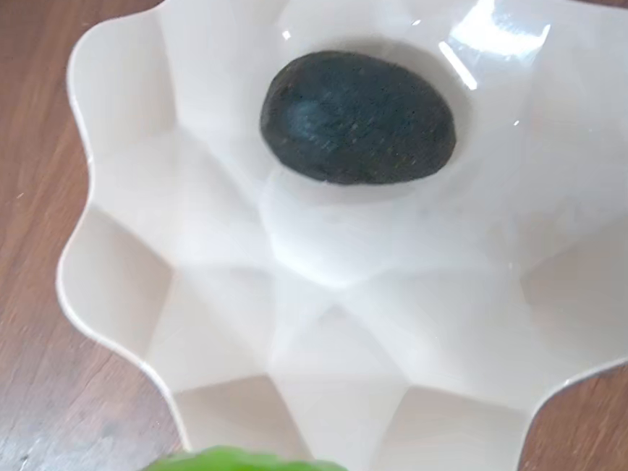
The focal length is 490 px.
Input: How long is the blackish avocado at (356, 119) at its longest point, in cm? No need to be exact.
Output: 9 centimeters or so.
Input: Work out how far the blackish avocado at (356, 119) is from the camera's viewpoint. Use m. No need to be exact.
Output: Estimated at 0.20 meters.
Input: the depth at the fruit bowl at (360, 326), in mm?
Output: It's roughly 236 millimeters from the lens.
